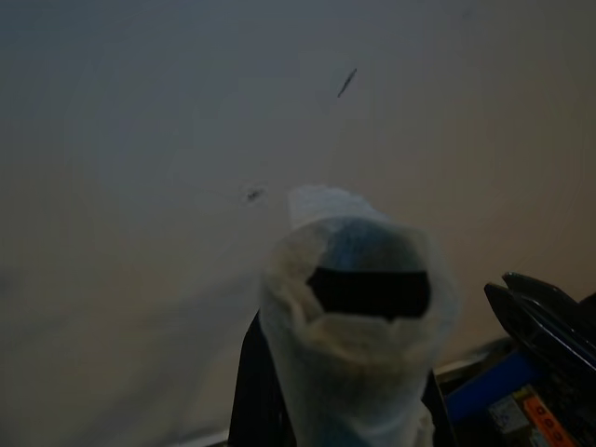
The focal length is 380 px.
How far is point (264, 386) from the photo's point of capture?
6.7 centimetres

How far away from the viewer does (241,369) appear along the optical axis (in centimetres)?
7.2

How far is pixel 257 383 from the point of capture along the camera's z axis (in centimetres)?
6.8

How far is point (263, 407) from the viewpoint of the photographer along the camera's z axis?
67mm
